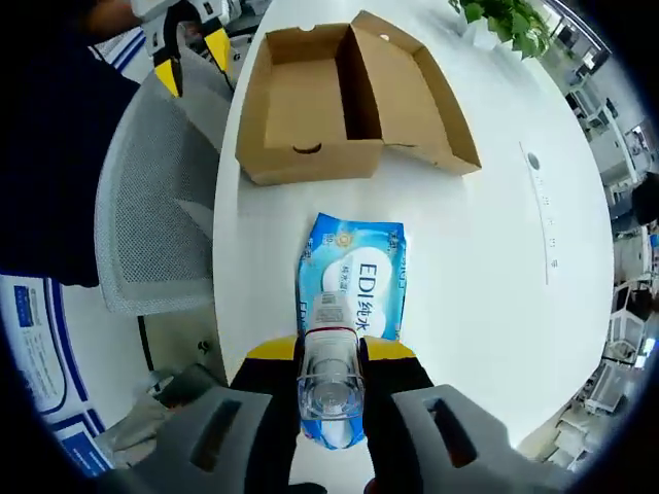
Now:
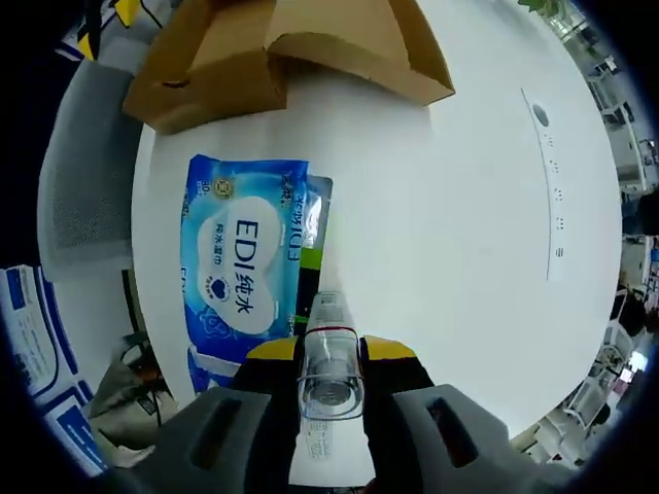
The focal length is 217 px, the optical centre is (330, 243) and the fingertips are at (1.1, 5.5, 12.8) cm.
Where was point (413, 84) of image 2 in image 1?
[461, 167]
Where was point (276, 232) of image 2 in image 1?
[388, 270]
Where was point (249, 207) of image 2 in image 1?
[368, 254]
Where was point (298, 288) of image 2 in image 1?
[401, 308]
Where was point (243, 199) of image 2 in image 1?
[362, 248]
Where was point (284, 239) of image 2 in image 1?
[392, 275]
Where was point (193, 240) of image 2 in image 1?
[316, 279]
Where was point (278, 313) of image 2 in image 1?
[388, 327]
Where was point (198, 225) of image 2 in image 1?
[322, 267]
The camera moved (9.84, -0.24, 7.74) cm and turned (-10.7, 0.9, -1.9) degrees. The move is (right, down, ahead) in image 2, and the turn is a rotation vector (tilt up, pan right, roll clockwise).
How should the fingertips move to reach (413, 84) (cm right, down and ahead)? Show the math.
Match in image 1: (461, 167)
Lens distortion: too large to triangulate
Depth ≈ 13.3 cm
Right of the camera ≈ 6.9 cm
Down from the camera ≈ -13.1 cm
Offset = (right, down, depth) − fingertips = (6.9, -13.1, 13.3) − (1.1, 5.5, 12.8) = (5.8, -18.6, 0.5) cm
Would closing now pinch that exact spot? no
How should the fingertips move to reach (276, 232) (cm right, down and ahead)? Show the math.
Match in image 1: (388, 270)
Lens distortion: small
With the camera's turn undone = (388, 270) rotated by (10.7, -0.9, 1.9) degrees = (384, 231)
Parallax in x = 384 − 276 = 108 px
Pixels from centre = 384 − 330 = 54 px
Depth = (focal length × move right − pixels from centre × move ahead) / parallax = (217 × 9.84 − 54 × 7.74) / 108 = (2135.28 − 417.96) / 108 = 1717.32 / 108 = 15.9 cm
Right of the camera = (x − centre x) × depth / focal length = (276 − 330) × 15.9 / 217 = -4.0 cm
Down from the camera = (y − centre y) × depth / focal length = (232 − 243) × 15.9 / 217 = -0.8 cm
Offset = (right, down, depth) − fingertips = (-4.0, -0.8, 15.9) − (1.1, 5.5, 12.8) = (-5.1, -6.3, 3.1) cm
Would closing now pinch that exact spot? no
